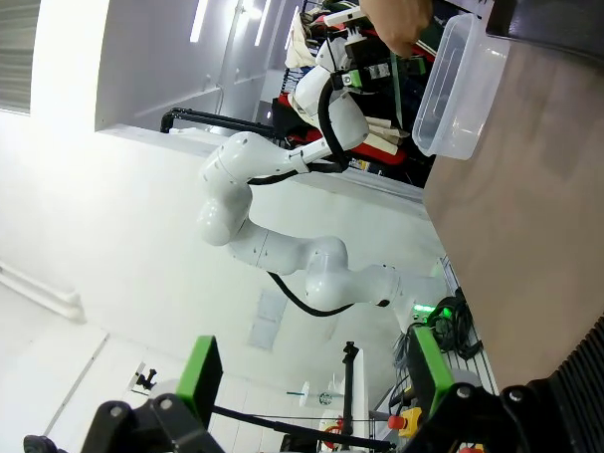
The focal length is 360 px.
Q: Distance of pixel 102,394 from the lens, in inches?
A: roughly 90.2 in
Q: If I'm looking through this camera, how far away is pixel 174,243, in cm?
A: roughly 227.3 cm
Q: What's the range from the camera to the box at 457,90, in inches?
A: roughly 24.4 in
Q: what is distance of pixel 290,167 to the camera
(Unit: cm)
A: roughly 74.5 cm
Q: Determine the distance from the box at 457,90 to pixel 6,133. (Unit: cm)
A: roughly 296.4 cm
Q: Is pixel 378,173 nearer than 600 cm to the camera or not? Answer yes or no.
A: yes
